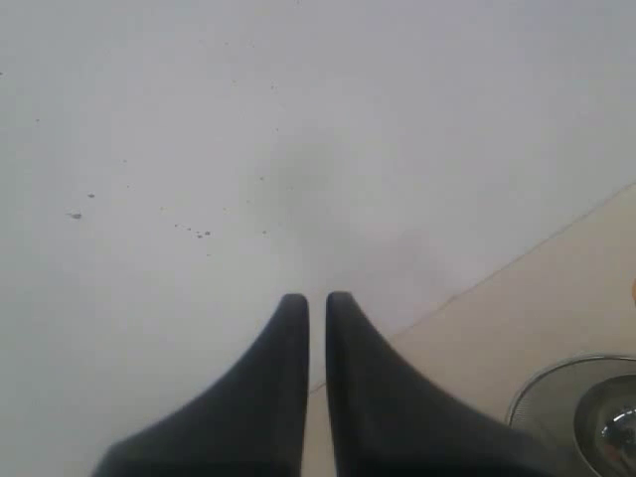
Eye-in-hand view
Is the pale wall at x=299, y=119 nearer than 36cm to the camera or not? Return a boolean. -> False
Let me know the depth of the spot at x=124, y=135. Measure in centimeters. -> About 47.7cm.
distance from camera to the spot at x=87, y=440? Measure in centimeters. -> About 62.2cm.
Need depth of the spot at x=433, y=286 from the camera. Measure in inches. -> About 29.4in.
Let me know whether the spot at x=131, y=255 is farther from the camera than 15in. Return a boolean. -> True
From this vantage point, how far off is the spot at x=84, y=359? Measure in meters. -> About 0.575m.
